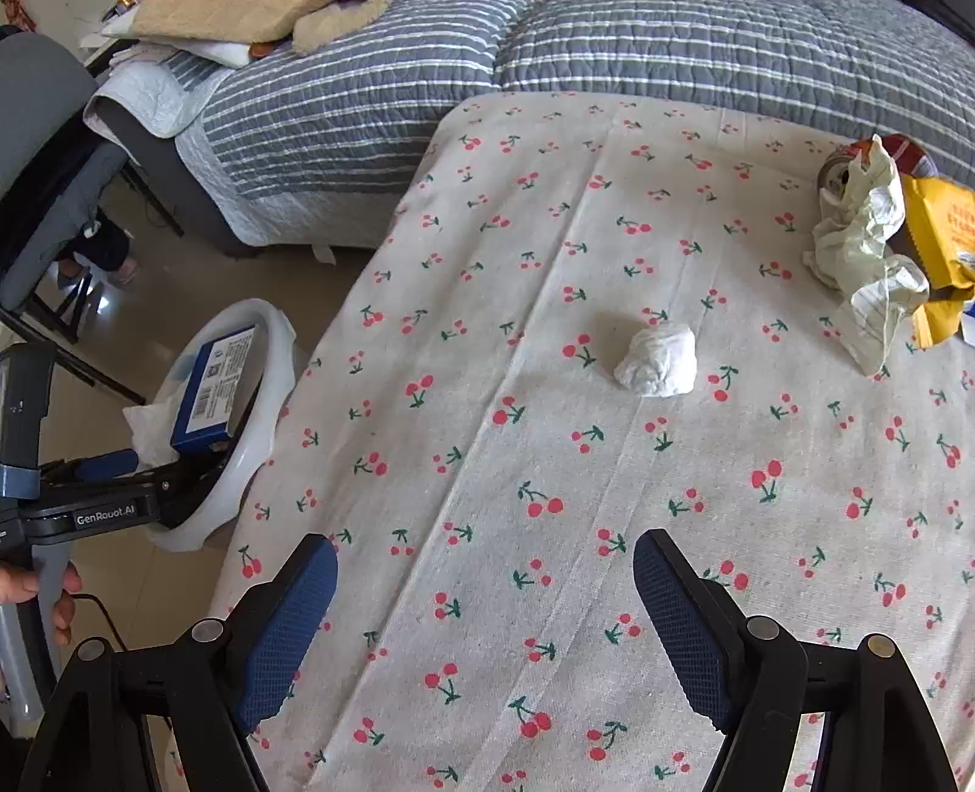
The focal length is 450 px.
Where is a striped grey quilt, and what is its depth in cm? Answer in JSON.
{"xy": [670, 48], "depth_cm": 23.9}
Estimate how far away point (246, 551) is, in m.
0.201
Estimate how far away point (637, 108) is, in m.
0.250
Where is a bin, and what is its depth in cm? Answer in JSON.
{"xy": [267, 390], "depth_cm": 22.5}
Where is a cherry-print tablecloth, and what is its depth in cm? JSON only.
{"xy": [548, 487], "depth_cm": 17.2}
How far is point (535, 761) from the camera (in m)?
0.128
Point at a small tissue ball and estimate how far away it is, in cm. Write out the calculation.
Position in the image: (659, 360)
Endpoints: (655, 325), (655, 398)
Size in the image = 398 - 325 = 73 px
Physical size ≈ 2.8 cm
Distance = focal length · physical size / size in the image = 450 · 2.8 / 73 = 17.3 cm
